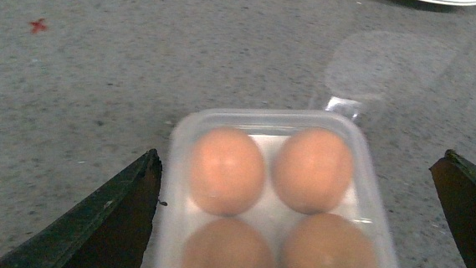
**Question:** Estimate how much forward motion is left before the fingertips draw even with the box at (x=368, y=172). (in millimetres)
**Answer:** 61 mm.

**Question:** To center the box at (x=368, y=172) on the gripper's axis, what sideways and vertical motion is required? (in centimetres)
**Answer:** Right 4.8 cm / down 6.2 cm.

